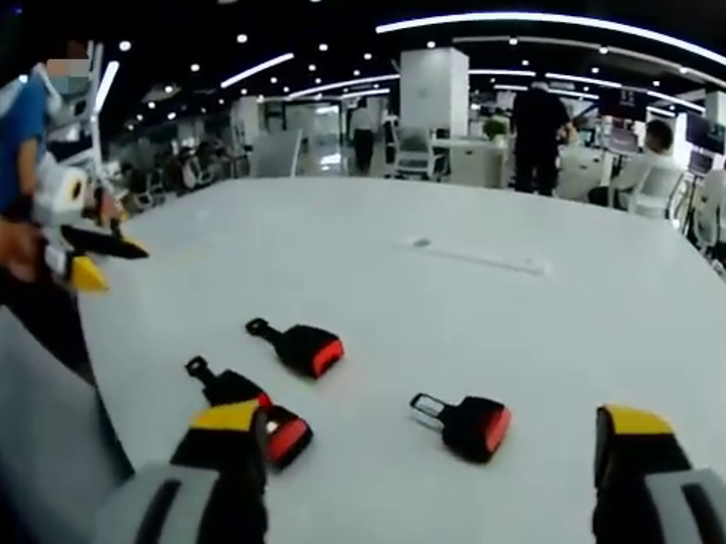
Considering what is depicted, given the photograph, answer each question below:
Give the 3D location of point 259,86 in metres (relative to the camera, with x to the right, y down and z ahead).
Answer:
(-2.464, -4.059, 5.801)

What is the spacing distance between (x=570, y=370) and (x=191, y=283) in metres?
0.66

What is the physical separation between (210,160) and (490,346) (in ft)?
18.73

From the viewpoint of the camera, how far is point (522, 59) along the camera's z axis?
4122 millimetres

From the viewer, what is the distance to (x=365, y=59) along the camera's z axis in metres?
5.06

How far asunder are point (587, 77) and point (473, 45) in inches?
85.63

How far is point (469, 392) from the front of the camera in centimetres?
28.4

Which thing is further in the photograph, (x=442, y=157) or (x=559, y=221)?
(x=442, y=157)

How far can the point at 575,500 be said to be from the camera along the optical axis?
0.504 ft

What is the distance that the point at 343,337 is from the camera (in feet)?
1.26

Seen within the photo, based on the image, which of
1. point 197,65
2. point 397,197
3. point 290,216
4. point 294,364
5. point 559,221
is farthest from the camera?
point 197,65

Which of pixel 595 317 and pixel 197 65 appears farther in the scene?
pixel 197 65

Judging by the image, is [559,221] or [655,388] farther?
[559,221]

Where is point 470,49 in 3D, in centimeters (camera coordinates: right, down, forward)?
(167.9, -387.4, 414.4)

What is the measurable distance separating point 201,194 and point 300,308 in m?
1.43

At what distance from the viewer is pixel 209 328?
0.42m

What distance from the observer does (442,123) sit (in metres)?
4.17

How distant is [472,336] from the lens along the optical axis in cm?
36.2

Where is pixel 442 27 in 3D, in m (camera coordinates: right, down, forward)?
(1.031, -3.757, 3.573)

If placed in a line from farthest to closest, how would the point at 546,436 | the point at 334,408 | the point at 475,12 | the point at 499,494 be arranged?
the point at 475,12 > the point at 334,408 > the point at 546,436 > the point at 499,494

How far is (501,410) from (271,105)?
6881mm

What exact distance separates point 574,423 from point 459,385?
12.8 centimetres

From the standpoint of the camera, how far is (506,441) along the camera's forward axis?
0.23 metres
